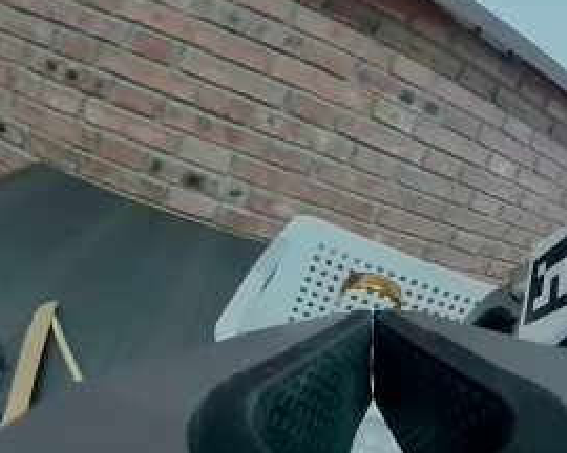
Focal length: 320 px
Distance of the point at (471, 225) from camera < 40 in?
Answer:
Yes.
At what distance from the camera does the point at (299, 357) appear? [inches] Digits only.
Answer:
3.1
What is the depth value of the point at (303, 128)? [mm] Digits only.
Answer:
677
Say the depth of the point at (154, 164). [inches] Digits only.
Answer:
27.7
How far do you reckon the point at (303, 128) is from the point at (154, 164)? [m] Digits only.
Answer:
0.340
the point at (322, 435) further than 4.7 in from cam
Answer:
No.
